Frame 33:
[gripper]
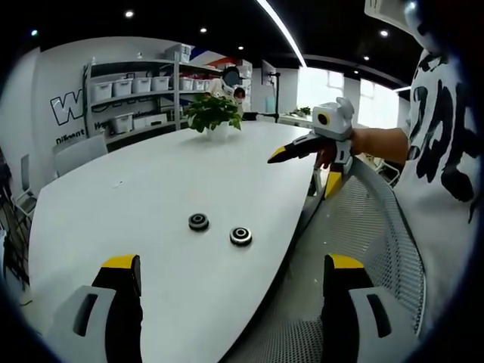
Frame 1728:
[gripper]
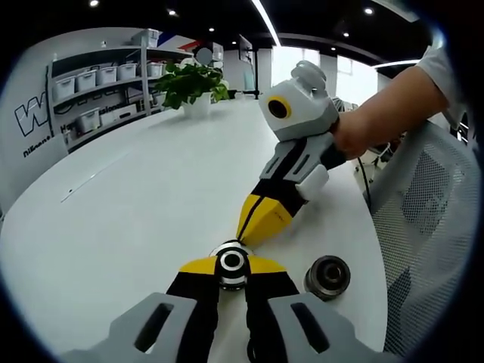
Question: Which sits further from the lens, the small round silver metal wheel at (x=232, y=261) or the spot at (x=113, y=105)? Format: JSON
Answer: {"estimate": "spot at (x=113, y=105)"}

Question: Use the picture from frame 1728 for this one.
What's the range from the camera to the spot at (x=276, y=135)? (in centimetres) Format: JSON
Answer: {"estimate_cm": 18.8}

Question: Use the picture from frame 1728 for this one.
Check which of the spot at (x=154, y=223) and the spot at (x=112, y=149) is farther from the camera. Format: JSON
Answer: {"estimate": "spot at (x=112, y=149)"}

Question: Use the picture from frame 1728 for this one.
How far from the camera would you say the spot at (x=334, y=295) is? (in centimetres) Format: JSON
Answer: {"estimate_cm": 9.0}

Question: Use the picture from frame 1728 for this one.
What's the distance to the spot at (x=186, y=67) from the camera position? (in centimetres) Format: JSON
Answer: {"estimate_cm": 57.0}

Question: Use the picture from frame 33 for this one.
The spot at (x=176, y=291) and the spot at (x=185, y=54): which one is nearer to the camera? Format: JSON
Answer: {"estimate": "spot at (x=176, y=291)"}

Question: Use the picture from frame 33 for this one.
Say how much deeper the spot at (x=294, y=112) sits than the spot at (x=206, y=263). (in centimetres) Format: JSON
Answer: {"estimate_cm": 376.5}

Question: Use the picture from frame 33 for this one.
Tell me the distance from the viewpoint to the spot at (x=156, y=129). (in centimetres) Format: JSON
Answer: {"estimate_cm": 254.4}

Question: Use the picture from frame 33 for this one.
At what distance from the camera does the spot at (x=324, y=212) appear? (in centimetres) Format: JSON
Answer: {"estimate_cm": 31.3}

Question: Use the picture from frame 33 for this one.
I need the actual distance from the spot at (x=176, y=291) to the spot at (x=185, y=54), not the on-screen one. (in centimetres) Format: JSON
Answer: {"estimate_cm": 315.0}

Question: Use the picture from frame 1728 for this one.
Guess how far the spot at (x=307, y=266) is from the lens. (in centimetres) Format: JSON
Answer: {"estimate_cm": 13.1}

